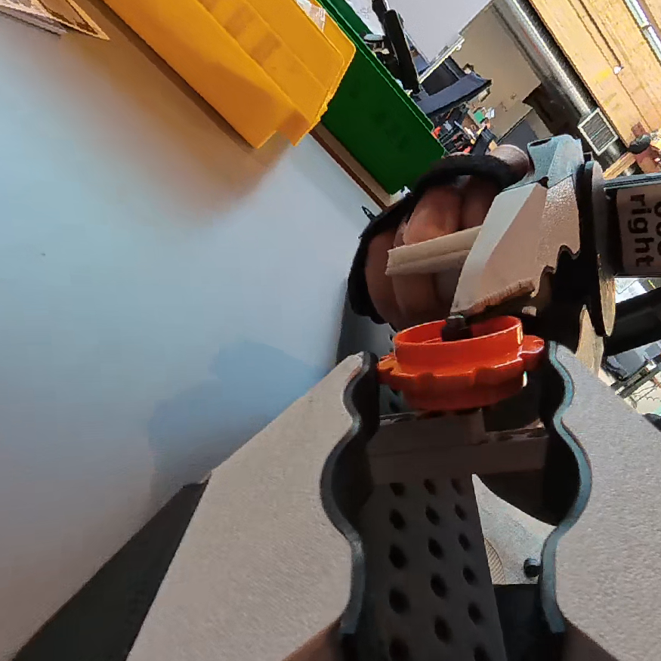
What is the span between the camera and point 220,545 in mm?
85

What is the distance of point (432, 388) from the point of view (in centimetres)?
13.2

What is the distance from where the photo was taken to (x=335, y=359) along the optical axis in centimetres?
37.3

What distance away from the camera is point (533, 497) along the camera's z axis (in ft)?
1.214

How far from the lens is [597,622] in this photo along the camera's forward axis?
0.062m

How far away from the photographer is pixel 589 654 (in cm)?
5.9

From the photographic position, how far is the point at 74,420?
20.5 cm

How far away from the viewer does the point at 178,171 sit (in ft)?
1.310

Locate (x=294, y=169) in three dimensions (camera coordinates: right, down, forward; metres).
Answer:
(-0.022, -0.141, 0.599)

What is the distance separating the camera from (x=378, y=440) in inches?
5.66

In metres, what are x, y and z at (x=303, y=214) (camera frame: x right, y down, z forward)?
(-0.014, -0.089, 0.521)
